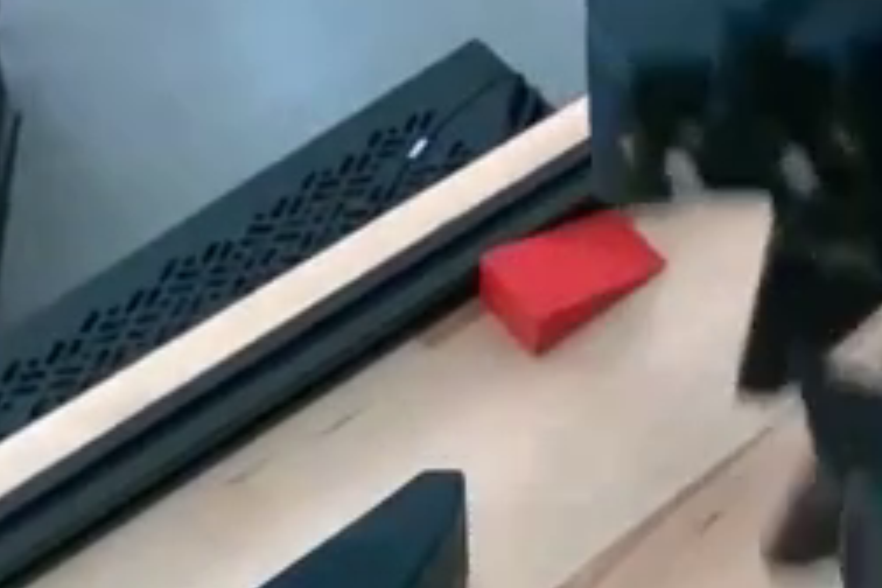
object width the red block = 3.2 centimeters
